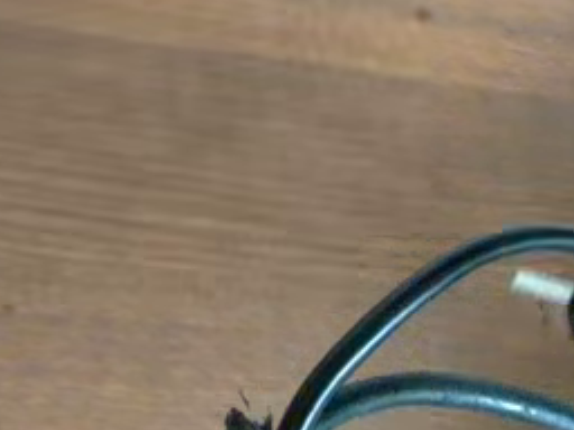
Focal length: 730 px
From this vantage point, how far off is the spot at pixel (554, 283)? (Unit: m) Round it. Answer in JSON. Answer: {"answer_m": 0.36}
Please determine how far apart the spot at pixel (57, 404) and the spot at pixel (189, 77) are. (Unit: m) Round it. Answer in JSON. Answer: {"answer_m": 0.16}
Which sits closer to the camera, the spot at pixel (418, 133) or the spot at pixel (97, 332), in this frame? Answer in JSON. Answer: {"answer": "spot at pixel (97, 332)"}
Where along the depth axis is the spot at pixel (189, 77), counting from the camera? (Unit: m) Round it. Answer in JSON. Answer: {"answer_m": 0.34}
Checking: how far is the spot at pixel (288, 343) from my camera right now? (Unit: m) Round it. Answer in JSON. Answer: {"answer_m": 0.33}
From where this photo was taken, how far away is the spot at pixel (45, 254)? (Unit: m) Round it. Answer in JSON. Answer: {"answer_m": 0.31}
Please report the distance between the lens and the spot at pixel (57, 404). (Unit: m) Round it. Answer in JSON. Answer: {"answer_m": 0.30}
